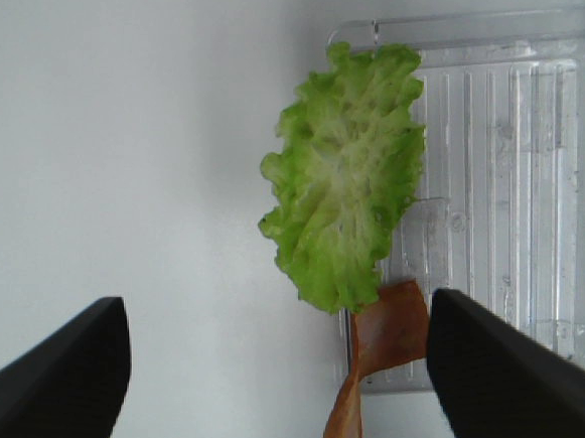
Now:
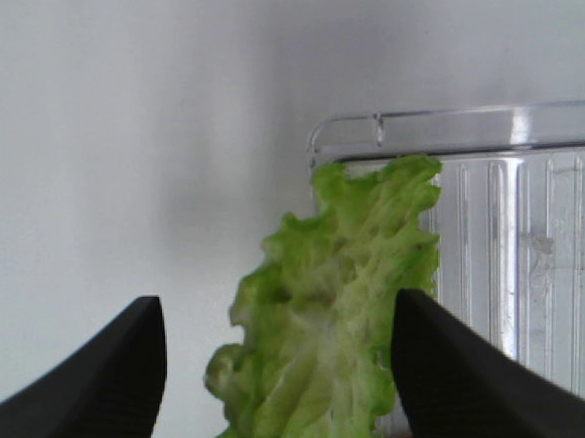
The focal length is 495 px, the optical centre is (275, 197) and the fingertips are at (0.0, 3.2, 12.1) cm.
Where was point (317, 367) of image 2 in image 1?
[330, 188]
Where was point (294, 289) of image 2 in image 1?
[315, 130]
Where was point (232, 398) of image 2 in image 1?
[276, 182]
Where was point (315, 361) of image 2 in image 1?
[329, 185]
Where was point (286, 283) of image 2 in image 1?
[310, 123]
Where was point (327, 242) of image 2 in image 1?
[338, 103]
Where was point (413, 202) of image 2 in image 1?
[402, 90]
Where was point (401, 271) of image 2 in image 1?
[394, 151]
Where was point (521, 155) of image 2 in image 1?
[488, 63]
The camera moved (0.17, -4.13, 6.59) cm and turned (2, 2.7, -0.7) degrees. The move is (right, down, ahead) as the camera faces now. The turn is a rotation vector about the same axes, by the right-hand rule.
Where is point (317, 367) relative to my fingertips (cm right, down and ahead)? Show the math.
Match in image 1: (330, 188)
Lens distortion: small
Corrected for the turn = (330, 188) rotated by (-2, -2.7, 0.7) degrees = (306, 206)
Disparity in y = 206 − 367 = -161 px
Pixels from centre = 206 − 197 = 9 px
Depth = (focal length × move down − pixels from centre × move ahead) ÷ disparity = (495 × (-4.13) − 9 × 6.59) ÷ (-161) = (-2044.35 − 59.31) ÷ (-161) = -2103.66 ÷ (-161) = 13.1 cm
Right of the camera = (x − centre x) × depth ÷ focal length = (317 − 275) × 13.1 ÷ 495 = 1.1 cm
Down from the camera = (y − centre y) × depth ÷ focal length = (367 − 197) × 13.1 ÷ 495 = 4.5 cm
From the fingertips = (right, down, depth) − fingertips = (1.1, 4.5, 13.1) − (0.0, 3.2, 12.1) = (1.1, 1.3, 1.0) cm
Between the fingers? maybe
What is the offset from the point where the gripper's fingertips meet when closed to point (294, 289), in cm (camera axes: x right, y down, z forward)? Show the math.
Match in image 1: (315, 130)
Lens distortion: small
Corrected for the turn = (315, 130) rotated by (-2, -2.7, 0.7) degrees = (292, 148)
Disparity in y = 148 − 289 = -141 px
Pixels from centre = 148 − 197 = -49 px
Depth = (focal length × move down − pixels from centre × move ahead) ÷ disparity = (495 × (-4.13) − (-49) × 6.59) ÷ (-141) = (-2044.35 − (-322.91)) ÷ (-141) = -1721.44 ÷ (-141) = 12.2 cm
Right of the camera = (x − centre x) × depth ÷ focal length = (294 − 275) × 12.2 ÷ 495 = 0.5 cm
Down from the camera = (y − centre y) × depth ÷ focal length = (289 − 197) × 12.2 ÷ 495 = 2.3 cm
From the fingertips = (right, down, depth) − fingertips = (0.5, 2.3, 12.2) − (0.0, 3.2, 12.1) = (0.5, -0.9, 0.1) cm
Between the fingers? yes
